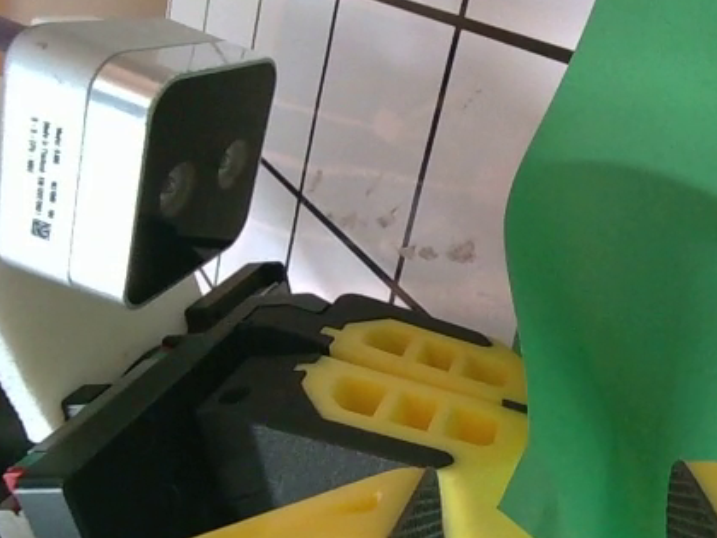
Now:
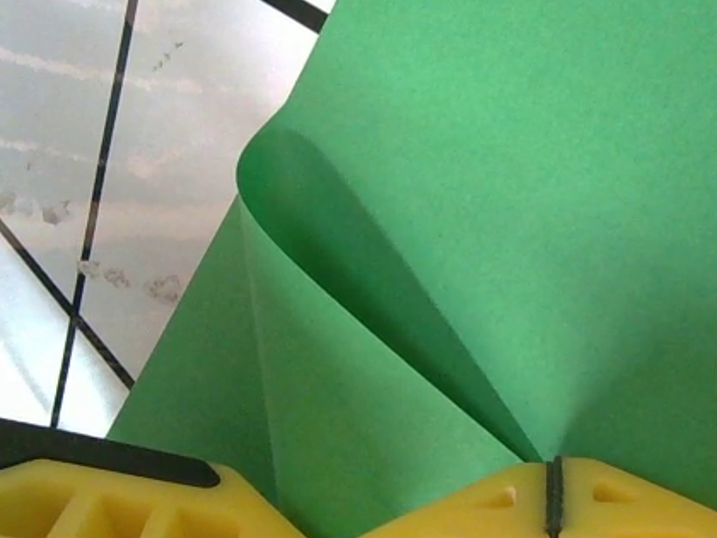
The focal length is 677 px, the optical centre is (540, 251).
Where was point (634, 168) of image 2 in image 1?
out of view
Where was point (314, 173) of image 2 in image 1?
[568, 149]
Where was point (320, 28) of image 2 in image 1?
[568, 61]
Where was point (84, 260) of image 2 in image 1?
[404, 247]
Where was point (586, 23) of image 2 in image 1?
out of view
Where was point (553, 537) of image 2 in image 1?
on the gripper
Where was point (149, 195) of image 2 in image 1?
[453, 191]
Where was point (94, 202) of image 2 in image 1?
[414, 205]
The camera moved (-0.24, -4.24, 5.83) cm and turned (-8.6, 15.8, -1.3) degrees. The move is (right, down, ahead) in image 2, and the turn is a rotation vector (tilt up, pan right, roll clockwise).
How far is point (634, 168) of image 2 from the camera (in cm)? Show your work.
Match in image 1: out of view, so can't triangulate
Estimated depth ~ 8.6 cm
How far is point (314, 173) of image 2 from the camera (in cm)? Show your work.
Match in image 1: (568, 149)
Lens distortion: small
Without the rotation = (568, 149) rotated by (8.6, -15.8, 1.3) degrees = (379, 35)
Shift in y = 35 - 173 = -138 px
Pixels from centre = 35 - 251 = -216 px
Depth = (focal length * move down - pixels from centre * move ahead) / shift = (677 * (-4.24) - (-216) * 5.83) / (-138) = (-2870.48 - (-1259.28)) / (-138) = -1611.2 / (-138) = 11.7 cm
